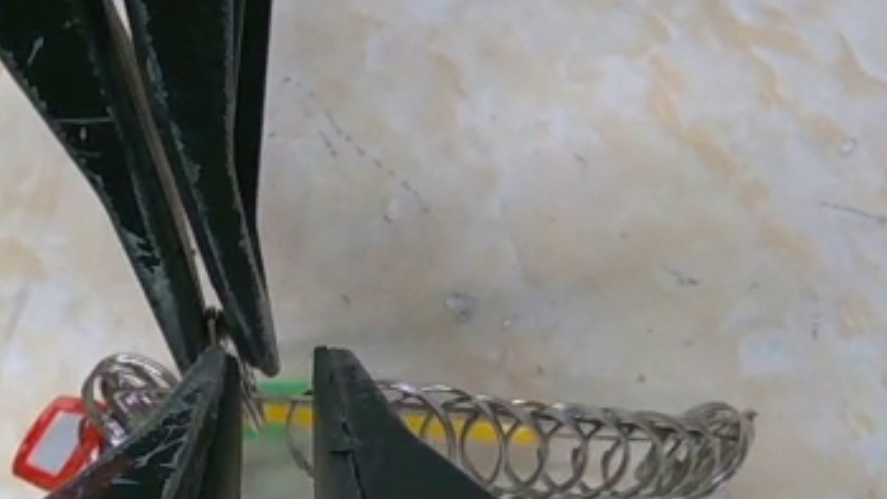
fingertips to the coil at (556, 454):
15cm
